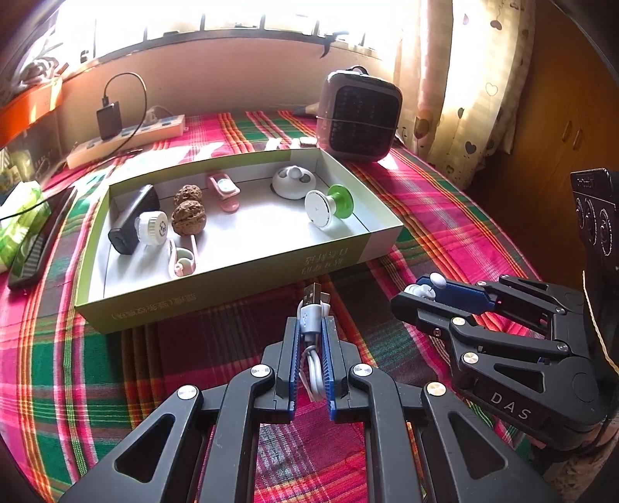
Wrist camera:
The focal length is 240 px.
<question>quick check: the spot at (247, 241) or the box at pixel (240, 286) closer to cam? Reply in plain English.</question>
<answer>The closer one is the box at pixel (240, 286).</answer>
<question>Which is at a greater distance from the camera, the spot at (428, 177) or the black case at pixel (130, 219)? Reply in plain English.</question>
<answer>The spot at (428, 177), I'd say.</answer>
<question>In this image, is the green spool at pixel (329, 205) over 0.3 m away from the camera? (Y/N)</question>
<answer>N.</answer>
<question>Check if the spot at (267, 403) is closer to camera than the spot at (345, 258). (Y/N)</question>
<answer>Y.</answer>
